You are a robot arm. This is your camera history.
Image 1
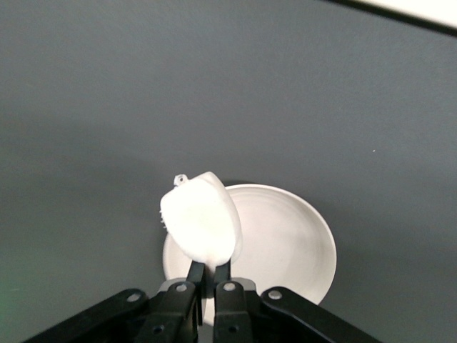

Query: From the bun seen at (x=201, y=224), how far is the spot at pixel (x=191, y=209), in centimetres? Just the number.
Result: 1.1
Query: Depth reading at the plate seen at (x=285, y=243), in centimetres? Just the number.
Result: 32.9
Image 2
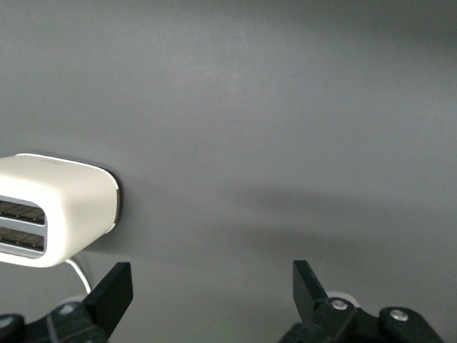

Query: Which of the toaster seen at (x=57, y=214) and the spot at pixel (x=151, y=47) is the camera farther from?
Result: spot at pixel (x=151, y=47)
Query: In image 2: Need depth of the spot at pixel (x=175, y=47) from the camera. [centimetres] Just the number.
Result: 47.6
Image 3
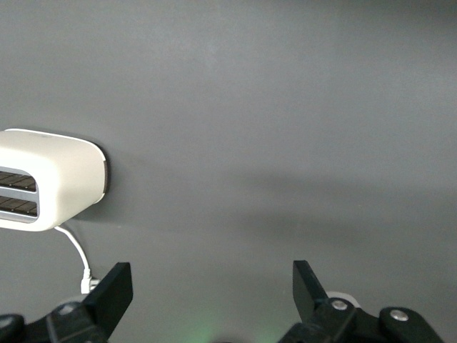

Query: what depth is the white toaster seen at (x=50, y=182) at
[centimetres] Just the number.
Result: 41.4
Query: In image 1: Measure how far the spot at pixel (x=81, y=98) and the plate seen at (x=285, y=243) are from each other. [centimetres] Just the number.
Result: 28.3
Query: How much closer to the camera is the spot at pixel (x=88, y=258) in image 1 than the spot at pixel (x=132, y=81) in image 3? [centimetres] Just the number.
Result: 16.2
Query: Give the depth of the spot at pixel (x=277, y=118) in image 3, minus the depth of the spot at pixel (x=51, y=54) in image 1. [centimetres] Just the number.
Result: 22.7
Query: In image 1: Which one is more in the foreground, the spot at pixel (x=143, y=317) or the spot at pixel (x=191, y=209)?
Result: spot at pixel (x=143, y=317)
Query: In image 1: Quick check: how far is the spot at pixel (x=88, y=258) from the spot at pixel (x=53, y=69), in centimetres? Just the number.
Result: 23.0
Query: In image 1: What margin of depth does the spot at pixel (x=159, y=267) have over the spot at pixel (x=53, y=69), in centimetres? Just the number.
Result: 6.3
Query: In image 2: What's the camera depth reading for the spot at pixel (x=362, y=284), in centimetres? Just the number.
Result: 52.1
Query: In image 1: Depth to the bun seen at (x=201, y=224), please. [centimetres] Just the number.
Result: 15.9
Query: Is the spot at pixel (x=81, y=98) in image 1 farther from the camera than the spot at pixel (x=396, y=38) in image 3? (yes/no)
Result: No
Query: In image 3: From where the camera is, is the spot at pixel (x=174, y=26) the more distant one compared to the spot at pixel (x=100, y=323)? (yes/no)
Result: Yes
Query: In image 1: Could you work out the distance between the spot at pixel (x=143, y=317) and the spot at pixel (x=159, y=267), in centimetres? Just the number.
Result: 26.1
